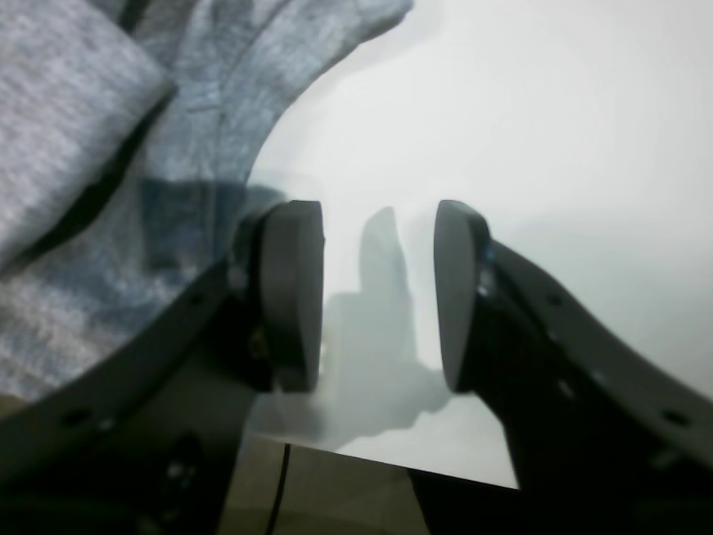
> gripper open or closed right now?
It's open.
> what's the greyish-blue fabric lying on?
On a white tabletop.
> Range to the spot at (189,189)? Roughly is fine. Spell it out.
Thirteen centimetres
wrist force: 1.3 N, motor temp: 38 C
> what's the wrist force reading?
The wrist force reads 1.3 N.
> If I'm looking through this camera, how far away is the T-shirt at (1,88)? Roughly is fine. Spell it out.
Ten centimetres
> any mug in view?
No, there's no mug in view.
